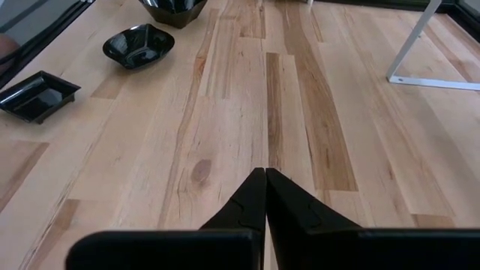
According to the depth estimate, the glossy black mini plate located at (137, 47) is 14 inches from the camera.
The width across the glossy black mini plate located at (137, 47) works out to 3 inches.
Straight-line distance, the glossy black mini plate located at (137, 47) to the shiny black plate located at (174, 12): 4 inches.
